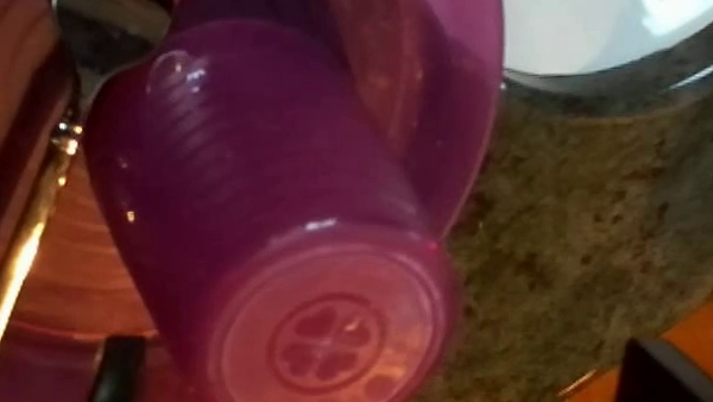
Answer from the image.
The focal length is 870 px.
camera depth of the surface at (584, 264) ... 31cm
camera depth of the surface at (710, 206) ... 31cm
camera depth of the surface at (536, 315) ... 31cm
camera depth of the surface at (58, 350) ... 25cm
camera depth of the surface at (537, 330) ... 32cm
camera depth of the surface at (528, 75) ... 27cm
